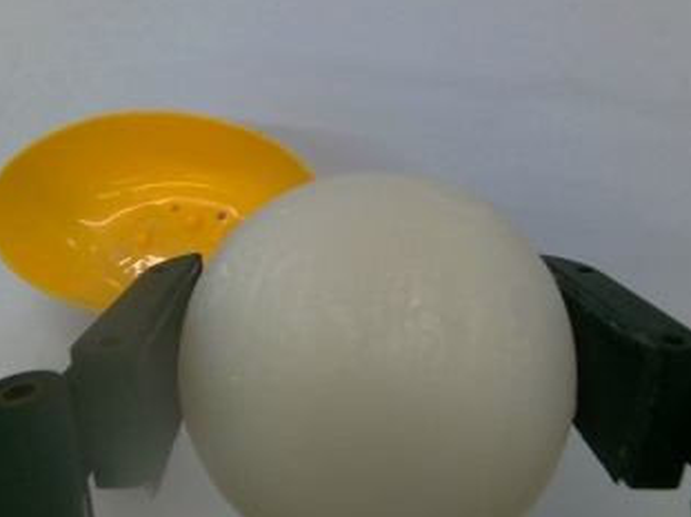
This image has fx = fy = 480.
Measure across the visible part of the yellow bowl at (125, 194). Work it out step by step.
Actual size ~ 9.5 cm
Edges: (1, 257), (260, 135)
Size in the image = sqrt((260 - 1)**2 + (257 - 135)**2) = 286 px
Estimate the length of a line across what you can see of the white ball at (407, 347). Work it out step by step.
Actual size ~ 6.3 cm
Edges: (183, 347), (572, 347)
Size in the image = 572 - 183 = 389 px
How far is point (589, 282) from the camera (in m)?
0.084
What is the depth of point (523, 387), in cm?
7.1
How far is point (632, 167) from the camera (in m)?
0.201
